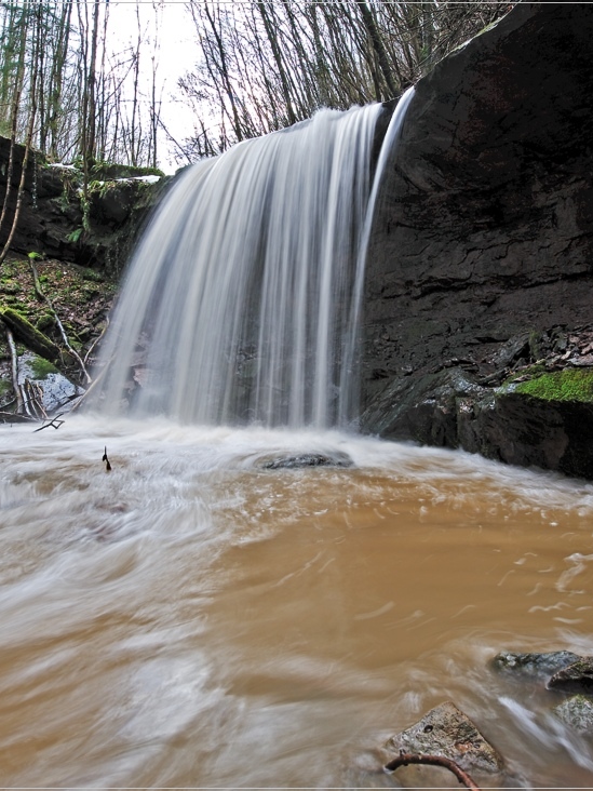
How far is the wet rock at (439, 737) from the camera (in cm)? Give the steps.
Endpoints: (388, 740), (504, 768)
Actual size ~ 31.3 cm
Size in the image = sqrt((504 - 388)**2 + (768 - 740)**2) = 119 px
Focal length ~ 500 px
Depth = focal length * actual size / size in the image = 500 * 31.3 / 119 = 131.5 cm
